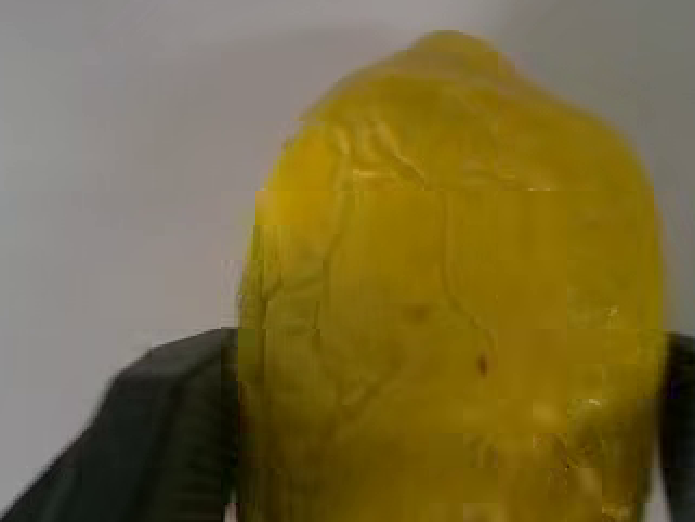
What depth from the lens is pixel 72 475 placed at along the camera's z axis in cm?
7.0

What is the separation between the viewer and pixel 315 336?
0.255ft

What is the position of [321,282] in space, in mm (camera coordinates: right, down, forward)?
(-2, 2, 77)

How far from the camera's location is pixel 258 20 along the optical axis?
0.112m

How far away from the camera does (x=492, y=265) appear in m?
0.075

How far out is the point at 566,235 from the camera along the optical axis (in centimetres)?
7.7

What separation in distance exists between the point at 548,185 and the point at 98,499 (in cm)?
4.7

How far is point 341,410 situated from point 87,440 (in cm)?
2.2

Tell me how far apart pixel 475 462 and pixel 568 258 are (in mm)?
20

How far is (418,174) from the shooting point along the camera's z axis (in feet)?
0.250

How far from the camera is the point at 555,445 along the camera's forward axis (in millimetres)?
76

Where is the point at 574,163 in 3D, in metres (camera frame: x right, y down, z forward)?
(0.021, -0.009, 0.079)

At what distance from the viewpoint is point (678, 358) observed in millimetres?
91

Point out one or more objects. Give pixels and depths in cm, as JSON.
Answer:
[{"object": "lemon", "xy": [451, 393], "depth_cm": 7.5}]

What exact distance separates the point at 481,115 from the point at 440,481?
0.034 m
